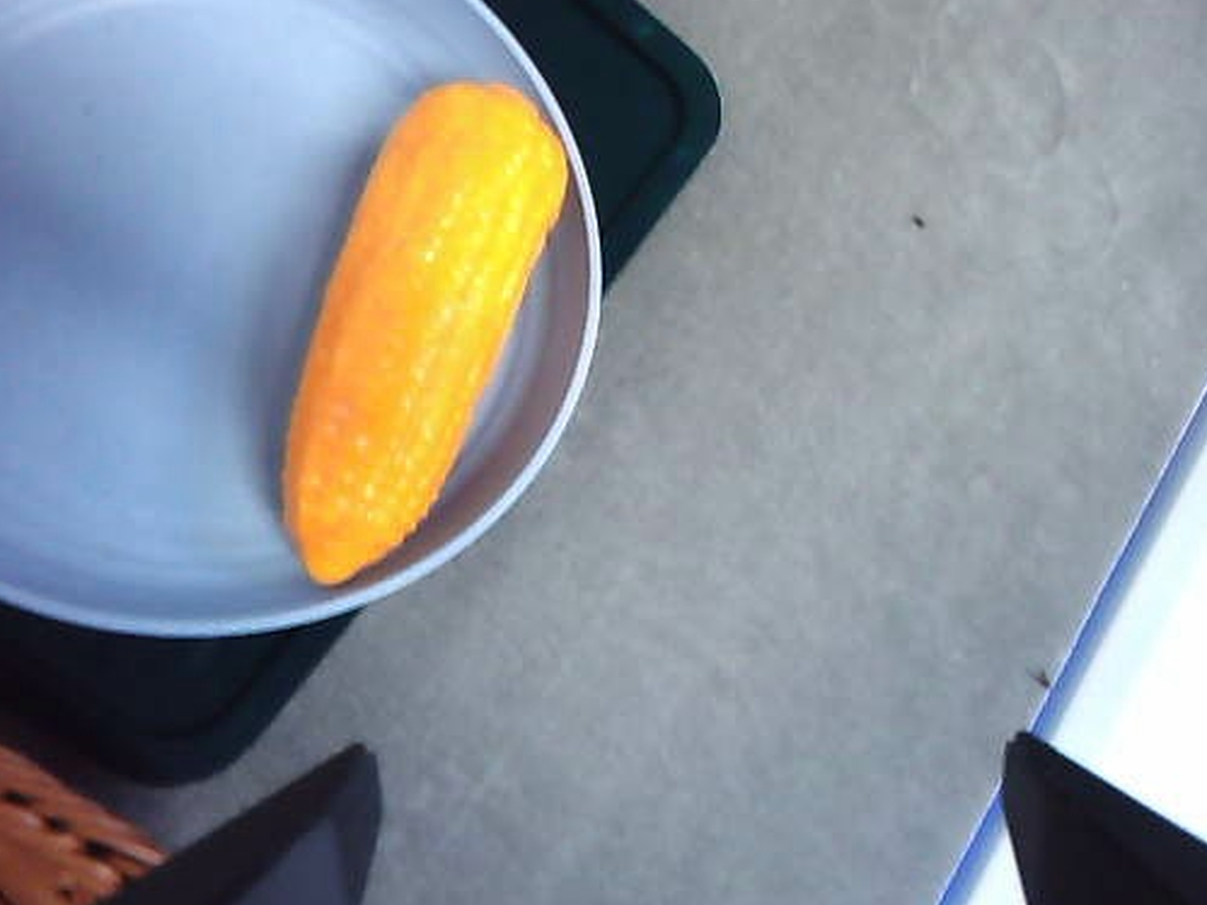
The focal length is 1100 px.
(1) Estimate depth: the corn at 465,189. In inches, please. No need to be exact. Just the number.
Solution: 11
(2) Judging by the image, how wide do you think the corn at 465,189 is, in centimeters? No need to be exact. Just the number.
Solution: 5
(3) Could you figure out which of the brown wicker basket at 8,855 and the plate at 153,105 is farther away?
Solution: plate
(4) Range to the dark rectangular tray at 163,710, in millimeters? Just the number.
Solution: 285
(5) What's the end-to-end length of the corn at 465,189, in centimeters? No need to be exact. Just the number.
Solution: 14
